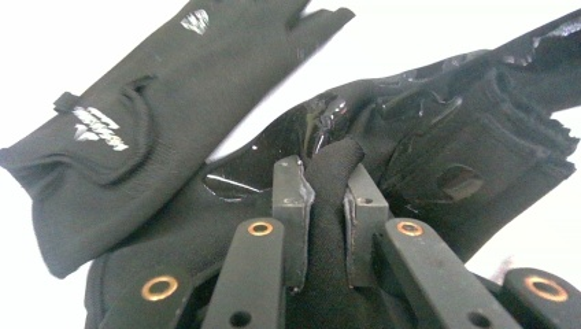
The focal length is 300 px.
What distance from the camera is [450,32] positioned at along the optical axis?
0.173 metres

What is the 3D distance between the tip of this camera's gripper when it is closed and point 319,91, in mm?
69

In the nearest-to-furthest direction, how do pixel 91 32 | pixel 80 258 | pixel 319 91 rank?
1. pixel 80 258
2. pixel 319 91
3. pixel 91 32

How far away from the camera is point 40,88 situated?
17.5 centimetres

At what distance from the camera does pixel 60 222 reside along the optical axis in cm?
11.5

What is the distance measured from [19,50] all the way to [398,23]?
23.8 cm

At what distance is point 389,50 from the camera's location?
17.0 centimetres

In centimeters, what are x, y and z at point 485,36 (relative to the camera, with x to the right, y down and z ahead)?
(11.4, -7.5, 17.0)

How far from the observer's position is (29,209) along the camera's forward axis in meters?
0.131

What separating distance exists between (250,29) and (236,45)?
0.53 inches

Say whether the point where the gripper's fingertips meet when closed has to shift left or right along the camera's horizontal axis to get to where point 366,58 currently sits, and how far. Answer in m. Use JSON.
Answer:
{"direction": "right", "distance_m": 0.035}

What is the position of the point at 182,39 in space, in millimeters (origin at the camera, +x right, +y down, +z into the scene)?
(-60, -72, 168)

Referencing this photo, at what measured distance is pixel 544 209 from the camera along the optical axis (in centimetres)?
12.5

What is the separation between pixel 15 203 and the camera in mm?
135

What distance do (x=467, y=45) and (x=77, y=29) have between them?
244mm

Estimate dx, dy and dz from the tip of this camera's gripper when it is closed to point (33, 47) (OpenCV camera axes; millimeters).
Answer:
(-172, -84, 77)

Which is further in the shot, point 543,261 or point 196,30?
point 196,30

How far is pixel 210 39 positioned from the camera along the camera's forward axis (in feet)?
0.546

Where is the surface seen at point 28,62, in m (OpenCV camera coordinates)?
(-0.162, -0.064, 0.184)

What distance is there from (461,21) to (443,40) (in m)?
0.020

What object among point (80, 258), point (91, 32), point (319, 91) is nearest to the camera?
point (80, 258)

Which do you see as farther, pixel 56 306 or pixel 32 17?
pixel 32 17

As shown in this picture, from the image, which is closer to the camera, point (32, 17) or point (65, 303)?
point (65, 303)

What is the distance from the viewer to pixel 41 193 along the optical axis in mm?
123

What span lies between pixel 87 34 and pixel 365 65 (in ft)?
0.584

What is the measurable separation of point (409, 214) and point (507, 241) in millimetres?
34

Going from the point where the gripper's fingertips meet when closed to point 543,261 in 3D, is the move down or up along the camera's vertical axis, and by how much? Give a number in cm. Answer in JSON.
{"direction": "down", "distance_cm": 2.9}
